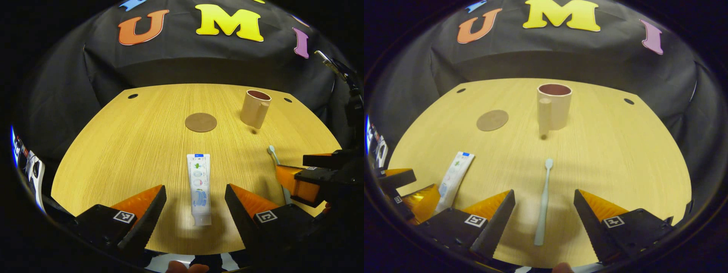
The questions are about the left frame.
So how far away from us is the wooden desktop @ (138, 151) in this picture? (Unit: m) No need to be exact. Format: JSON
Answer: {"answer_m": 0.24}
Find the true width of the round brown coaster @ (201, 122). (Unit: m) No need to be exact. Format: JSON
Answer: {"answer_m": 0.08}
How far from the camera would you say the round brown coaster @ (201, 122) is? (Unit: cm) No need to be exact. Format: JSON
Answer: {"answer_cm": 31}
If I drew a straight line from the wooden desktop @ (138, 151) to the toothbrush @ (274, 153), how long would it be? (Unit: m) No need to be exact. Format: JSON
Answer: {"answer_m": 0.30}
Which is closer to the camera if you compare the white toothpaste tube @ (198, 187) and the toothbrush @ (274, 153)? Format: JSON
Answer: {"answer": "white toothpaste tube"}
